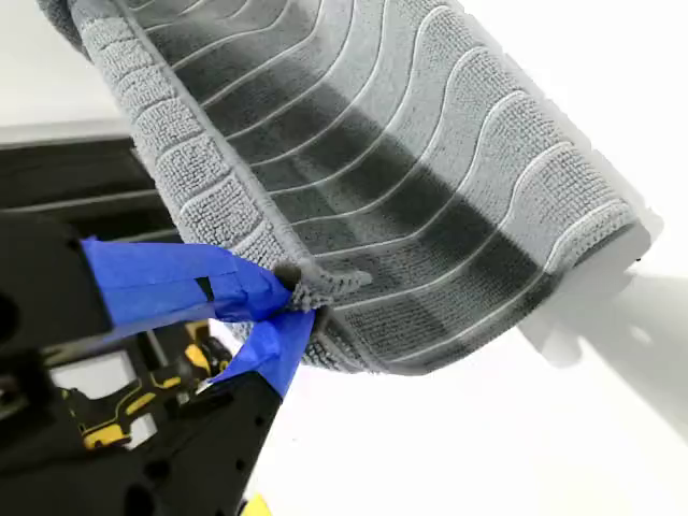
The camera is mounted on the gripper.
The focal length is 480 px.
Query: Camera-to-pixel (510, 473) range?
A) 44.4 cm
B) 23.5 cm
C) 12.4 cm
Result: B) 23.5 cm
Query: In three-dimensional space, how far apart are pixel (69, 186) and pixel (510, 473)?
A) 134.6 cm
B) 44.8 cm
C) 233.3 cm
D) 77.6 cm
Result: C) 233.3 cm
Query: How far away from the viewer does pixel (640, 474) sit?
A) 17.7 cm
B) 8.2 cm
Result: A) 17.7 cm
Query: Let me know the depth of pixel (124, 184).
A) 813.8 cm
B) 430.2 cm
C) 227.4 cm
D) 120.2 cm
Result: C) 227.4 cm
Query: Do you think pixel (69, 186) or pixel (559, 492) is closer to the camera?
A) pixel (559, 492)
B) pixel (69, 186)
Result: A) pixel (559, 492)
